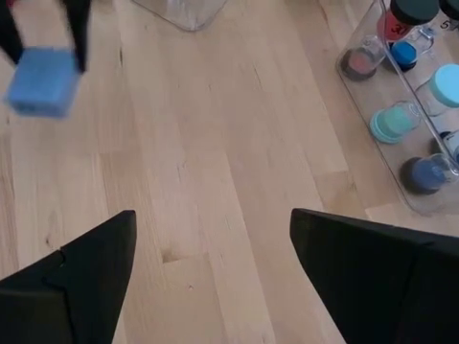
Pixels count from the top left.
- Distance from the jaw tips to the jar @ [450, 91] along the approach axis (centimeters)?
- 20.1 centimetres
- Work out how much the end effector should move sideways and vertically to point at the jar @ [450, 91]. Use centimeters.
- Right 23.4 centimetres / up 2.4 centimetres
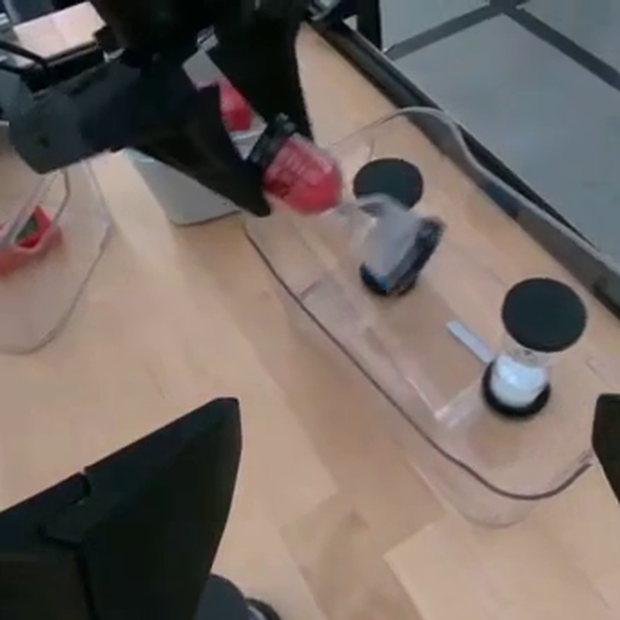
- Distance from the jaw tips to the black cap @ [542, 310] along the approach axis (centimeters)?
- 21.4 centimetres
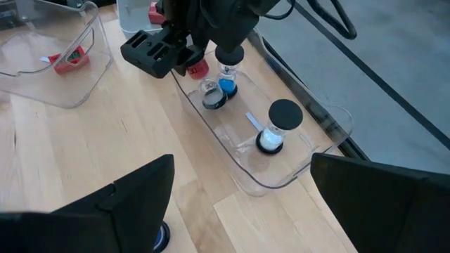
- Distance from the jaw tips to the black cap @ [285, 111] along the approach axis (centimeters)?
- 20.4 centimetres
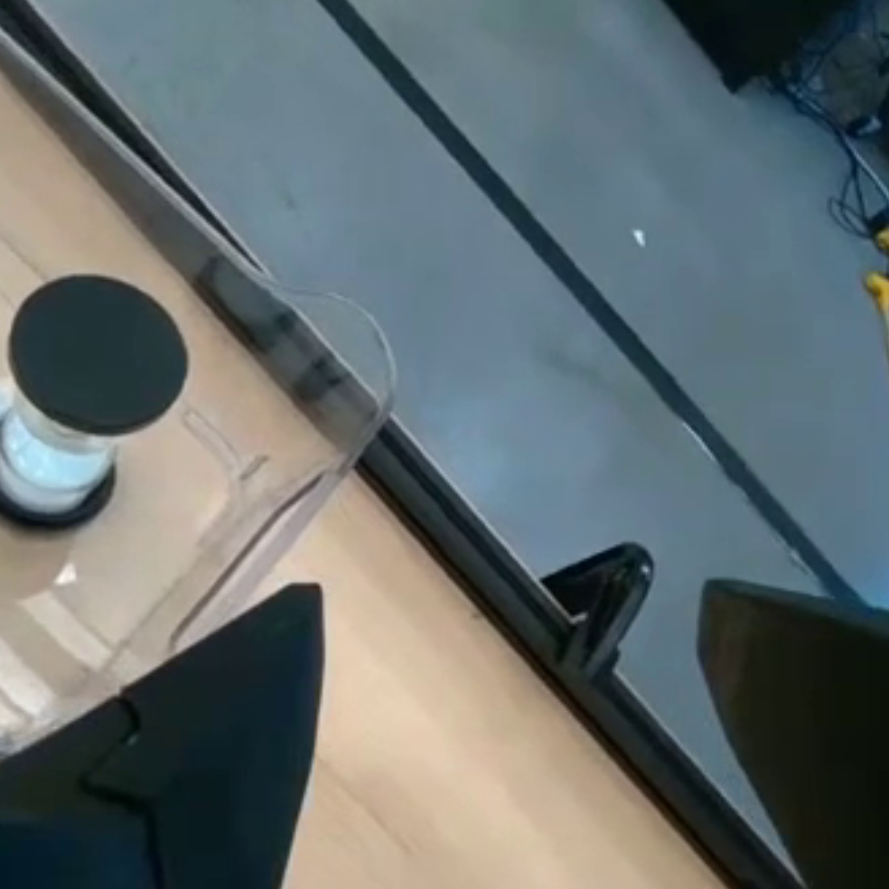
- Distance from the jaw tips to the small sand timer along the approach axis (centimeters)?
- 14.2 centimetres
